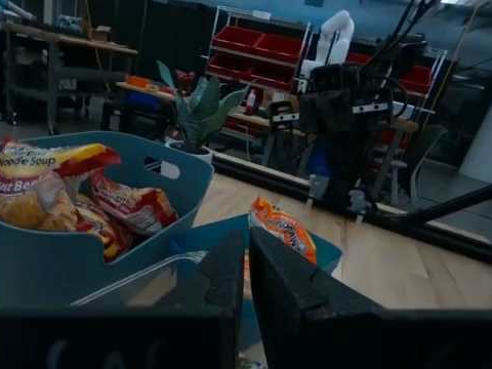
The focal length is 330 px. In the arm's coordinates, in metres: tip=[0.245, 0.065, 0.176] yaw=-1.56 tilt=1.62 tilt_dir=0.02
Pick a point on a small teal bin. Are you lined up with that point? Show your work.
Small teal bin: pixel (44, 268)
Going straight down, the gripper lands: below the picture
Gap right in the picture ≈ -0.114 m
Gap up in the picture ≈ 0.107 m
Picture right, in the arm's axes = (cos(yaw), sin(yaw)) = (cos(-1.56), sin(-1.56)) = (0.011, -1.000)
Picture up, in the arm's axes = (-sin(yaw), cos(yaw)) = (1.000, 0.011)
Move = gap right × picture right + gap up × picture up = -0.114 × (0.011, -1.000) + 0.107 × (1.000, 0.011) = (0.106, 0.115) m
Goal = tip + move = (0.245, 0.065) + (0.106, 0.115) = (0.351, 0.180) m
Length of the move = √(0.106² + 0.115²) = 0.156 m
Lined up (within 0.02 m)? 0.156 ≥ 0.02, so no
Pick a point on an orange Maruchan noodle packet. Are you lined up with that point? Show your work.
Orange Maruchan noodle packet: pixel (267, 216)
Going straight down, the gripper lands: below the picture
Gap right in the picture ≈ 0.067 m
Gap up in the picture ≈ 0.269 m
Picture right, in the arm's axes = (cos(yaw), sin(yaw)) = (cos(-1.56), sin(-1.56)) = (0.011, -1.000)
Picture up, in the arm's axes = (-sin(yaw), cos(yaw)) = (1.000, 0.011)
Move = gap right × picture right + gap up × picture up = 0.067 × (0.011, -1.000) + 0.269 × (1.000, 0.011) = (0.270, -0.064) m
Goal = tip + move = (0.245, 0.065) + (0.270, -0.064) = (0.515, 0.001) m
Length of the move = √(0.270² + (-0.064)²) = 0.277 m
Lined up (within 0.02 m)? 0.277 ≥ 0.02, so no
